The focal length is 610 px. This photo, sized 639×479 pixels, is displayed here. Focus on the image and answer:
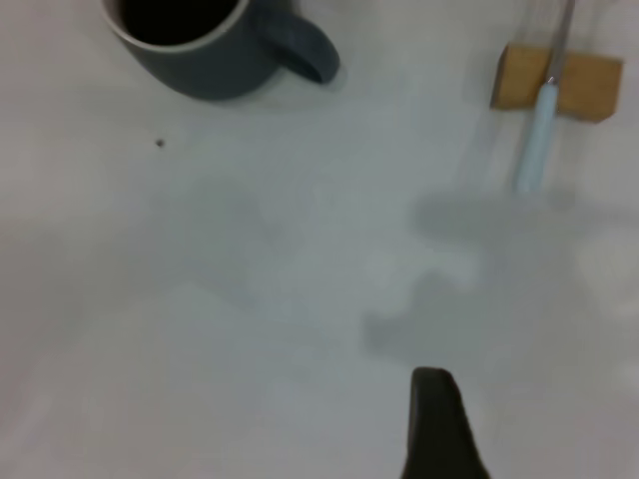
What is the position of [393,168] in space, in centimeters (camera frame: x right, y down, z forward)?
(4.8, -4.7, 36.7)

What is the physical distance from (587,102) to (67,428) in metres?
0.36

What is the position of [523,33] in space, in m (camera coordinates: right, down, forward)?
(0.123, -0.125, 0.360)

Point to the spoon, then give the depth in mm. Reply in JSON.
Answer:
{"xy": [536, 139], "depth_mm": 312}

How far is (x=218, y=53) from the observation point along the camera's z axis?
0.31m

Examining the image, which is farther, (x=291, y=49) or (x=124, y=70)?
(x=124, y=70)

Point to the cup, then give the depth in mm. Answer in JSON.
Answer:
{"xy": [216, 54], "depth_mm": 313}

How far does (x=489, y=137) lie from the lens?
36.1 cm

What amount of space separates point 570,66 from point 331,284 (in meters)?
0.18

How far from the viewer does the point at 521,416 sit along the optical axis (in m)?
0.35

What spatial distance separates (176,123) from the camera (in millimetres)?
385

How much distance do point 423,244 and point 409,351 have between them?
64mm

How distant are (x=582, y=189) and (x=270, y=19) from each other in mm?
200

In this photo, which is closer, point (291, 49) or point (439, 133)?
point (291, 49)

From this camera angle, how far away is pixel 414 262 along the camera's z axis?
1.189 feet

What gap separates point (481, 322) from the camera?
35.6 centimetres

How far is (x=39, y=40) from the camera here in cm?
39.8

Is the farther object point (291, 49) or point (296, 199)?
point (296, 199)

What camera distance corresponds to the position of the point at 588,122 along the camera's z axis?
1.153 feet
